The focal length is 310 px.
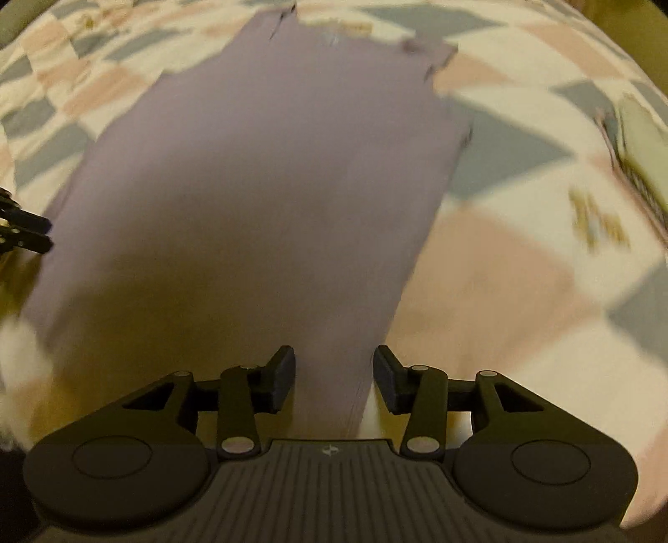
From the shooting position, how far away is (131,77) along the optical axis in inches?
12.27

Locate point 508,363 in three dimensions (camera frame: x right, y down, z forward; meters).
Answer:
(0.105, 0.047, 0.160)

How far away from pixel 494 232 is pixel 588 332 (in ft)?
0.34

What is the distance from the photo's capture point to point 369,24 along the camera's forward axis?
29.9cm

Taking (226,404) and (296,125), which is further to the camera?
(296,125)

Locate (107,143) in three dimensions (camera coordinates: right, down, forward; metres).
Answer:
(-0.242, -0.153, 0.243)

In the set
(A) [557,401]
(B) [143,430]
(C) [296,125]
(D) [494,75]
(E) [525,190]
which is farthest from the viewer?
(D) [494,75]

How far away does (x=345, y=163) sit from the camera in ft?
0.66

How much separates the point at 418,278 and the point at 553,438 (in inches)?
5.39

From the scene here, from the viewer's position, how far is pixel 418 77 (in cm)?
25.5

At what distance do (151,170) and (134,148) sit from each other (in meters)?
0.05

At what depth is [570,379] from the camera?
0.15 metres

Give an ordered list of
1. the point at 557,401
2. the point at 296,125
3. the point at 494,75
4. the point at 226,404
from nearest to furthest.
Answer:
the point at 226,404, the point at 557,401, the point at 296,125, the point at 494,75

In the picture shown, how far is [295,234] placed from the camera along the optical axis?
0.617ft

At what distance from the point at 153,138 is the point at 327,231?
197 mm

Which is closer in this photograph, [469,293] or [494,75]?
[469,293]

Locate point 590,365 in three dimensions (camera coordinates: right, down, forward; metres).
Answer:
(0.177, 0.055, 0.153)

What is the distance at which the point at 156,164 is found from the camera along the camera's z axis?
0.21 meters

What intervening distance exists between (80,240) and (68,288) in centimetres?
4.4

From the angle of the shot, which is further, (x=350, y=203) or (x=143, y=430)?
(x=350, y=203)

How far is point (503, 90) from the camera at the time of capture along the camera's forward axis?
0.25 m

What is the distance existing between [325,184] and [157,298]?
13.4 cm

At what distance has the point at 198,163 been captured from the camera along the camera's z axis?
0.21 metres
